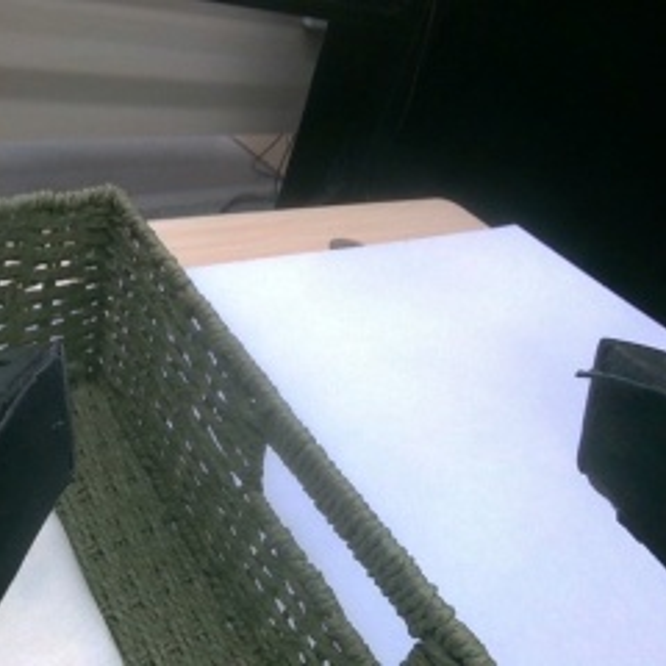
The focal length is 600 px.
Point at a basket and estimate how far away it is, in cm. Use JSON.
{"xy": [51, 267], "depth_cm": 29.2}
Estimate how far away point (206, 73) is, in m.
1.612
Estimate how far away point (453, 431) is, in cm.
40.4
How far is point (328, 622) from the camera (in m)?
0.201
